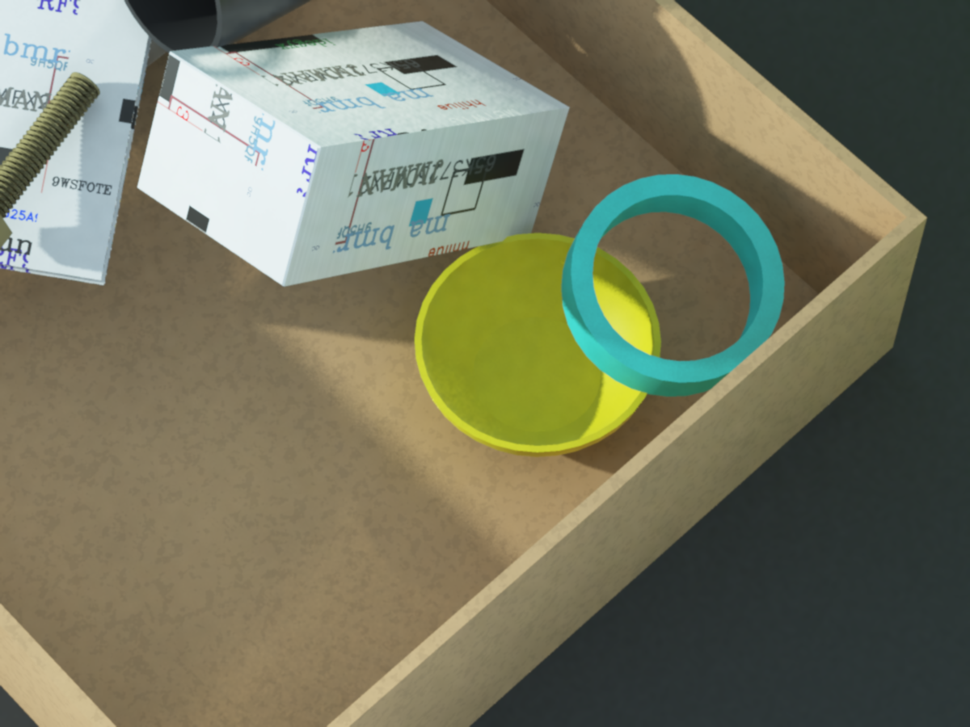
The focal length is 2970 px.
Along the viewing direction, how far away is the bolt seen at (43, 142)? Reply in plain English. It's roughly 4.2 ft from the lens.
Work out how far the box seen at (349, 149) is from the camera's viewpoint. Reply in plain English. Somewhere near 4.0 ft.
How far is it from the box seen at (349, 149) over to the bolt seen at (43, 142)? Reply in plain English. approx 0.5 ft
Is the gap between the camera and the bowl seen at (527, 347) smaller than 7 ft? Answer yes or no. yes
how about the surface at (412, 601), is it farther than 8.7 ft from the camera
Answer yes or no. no
Depth estimate for the surface at (742, 48), please. Reply in plain English. Looks like 4.7 ft.
